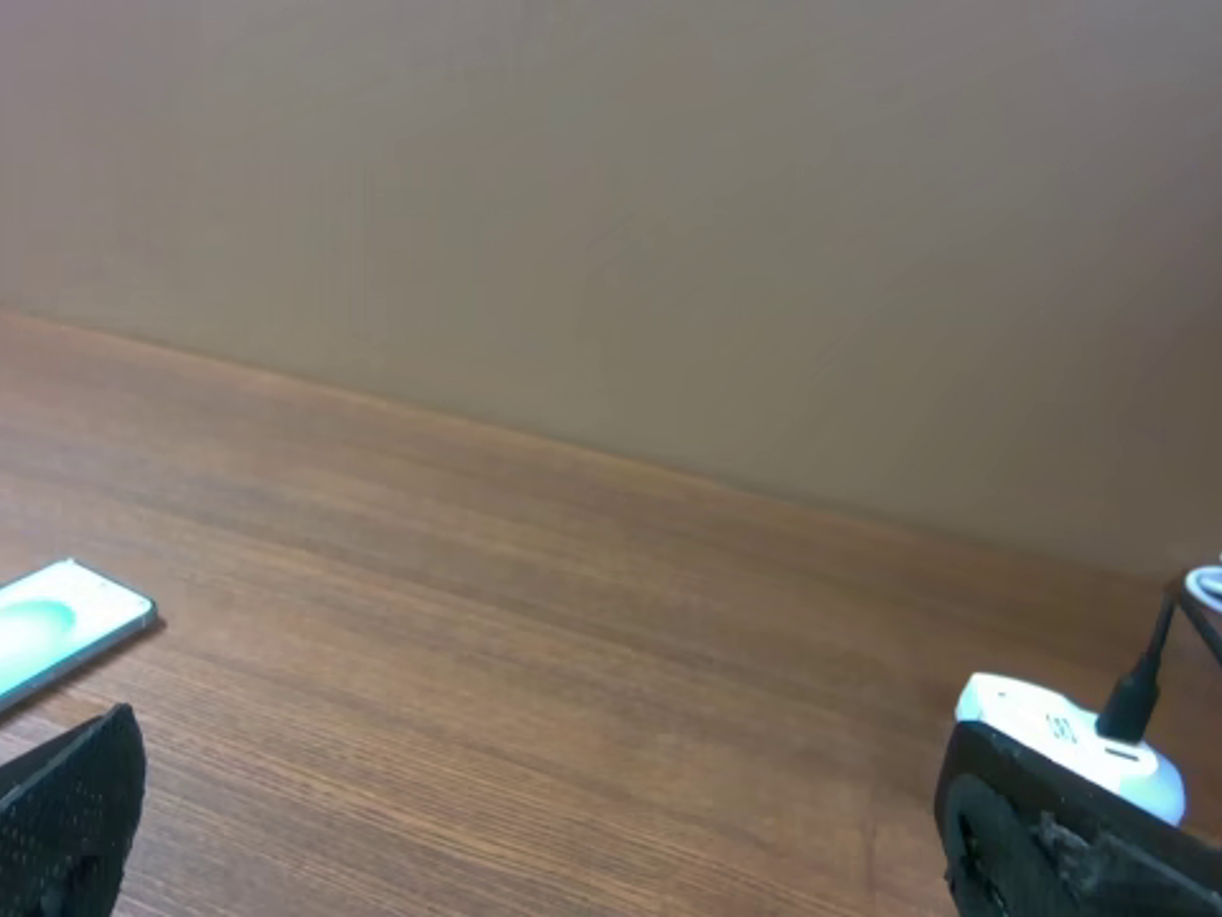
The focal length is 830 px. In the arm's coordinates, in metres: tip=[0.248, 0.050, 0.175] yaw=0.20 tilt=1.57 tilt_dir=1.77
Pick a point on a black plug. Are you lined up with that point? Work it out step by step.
Black plug: pixel (1134, 701)
Where the gripper would land if lowered vertically: below the picture
Offset right in the picture ≈ 0.243 m
Offset up in the picture ≈ 0.174 m
Picture right, in the arm's axes = (cos(yaw), sin(yaw)) = (cos(0.20), sin(0.20)) = (0.980, 0.199)
Picture up, in the arm's axes = (-sin(yaw), cos(yaw)) = (-0.199, 0.980)
Move = offset right · picture right + offset up · picture up = 0.243 · (0.980, 0.199) + 0.174 · (-0.199, 0.980) = (0.204, 0.219) m
Goal = tip + move = (0.248, 0.050) + (0.204, 0.219) = (0.452, 0.269) m
Length of the move = √(0.204² + 0.219²) = 0.299 m
Lined up (within 0.02 m)? 0.299 ≥ 0.02, so no
